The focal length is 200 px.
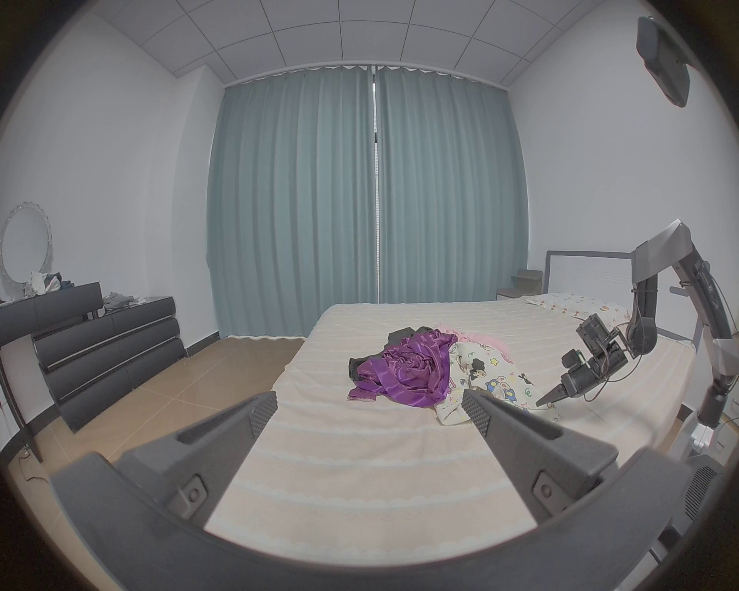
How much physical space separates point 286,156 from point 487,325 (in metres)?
2.036

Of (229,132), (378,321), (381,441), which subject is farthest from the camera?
(229,132)

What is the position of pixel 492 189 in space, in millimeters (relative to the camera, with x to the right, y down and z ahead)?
(1232, -1049, 1623)

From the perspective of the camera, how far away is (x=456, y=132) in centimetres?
150.0

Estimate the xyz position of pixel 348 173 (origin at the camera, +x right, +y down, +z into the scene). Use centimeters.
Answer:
(-16.2, -106.0, 155.7)

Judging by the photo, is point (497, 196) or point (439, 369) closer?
point (439, 369)

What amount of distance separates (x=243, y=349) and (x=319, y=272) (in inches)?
39.03

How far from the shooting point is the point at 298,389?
1.601 ft

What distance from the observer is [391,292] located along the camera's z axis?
1.766 m

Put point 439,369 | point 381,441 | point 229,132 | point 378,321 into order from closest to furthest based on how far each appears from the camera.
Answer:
point 381,441
point 439,369
point 378,321
point 229,132

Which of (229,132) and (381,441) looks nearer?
(381,441)

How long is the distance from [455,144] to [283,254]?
6.332ft

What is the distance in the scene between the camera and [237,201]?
155.6 centimetres

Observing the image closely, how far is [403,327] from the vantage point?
0.955m

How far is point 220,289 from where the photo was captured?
1705 mm

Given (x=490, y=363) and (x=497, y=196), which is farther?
(x=497, y=196)

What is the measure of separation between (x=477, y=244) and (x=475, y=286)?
1.332ft

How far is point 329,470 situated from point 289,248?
1694mm

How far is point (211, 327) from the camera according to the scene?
5.558ft

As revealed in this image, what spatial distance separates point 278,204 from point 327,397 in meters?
1.694

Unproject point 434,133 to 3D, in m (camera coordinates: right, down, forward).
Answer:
(0.631, -1.536, 1.504)

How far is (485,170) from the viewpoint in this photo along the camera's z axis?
158.0 cm

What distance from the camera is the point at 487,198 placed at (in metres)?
1.640
